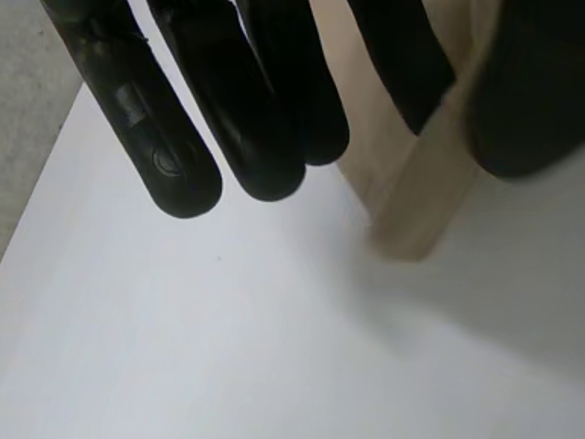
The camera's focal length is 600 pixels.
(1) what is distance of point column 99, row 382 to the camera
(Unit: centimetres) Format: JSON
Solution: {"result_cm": 32.8}
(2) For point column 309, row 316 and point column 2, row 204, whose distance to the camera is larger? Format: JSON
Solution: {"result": "point column 2, row 204"}
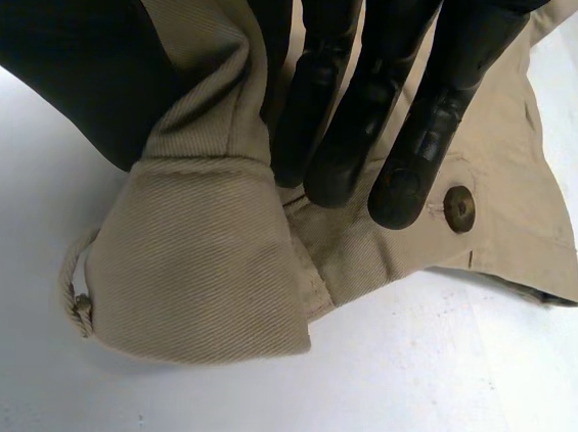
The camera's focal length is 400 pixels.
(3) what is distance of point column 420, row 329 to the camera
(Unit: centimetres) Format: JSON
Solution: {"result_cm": 19.8}
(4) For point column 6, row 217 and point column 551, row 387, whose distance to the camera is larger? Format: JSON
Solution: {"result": "point column 551, row 387"}
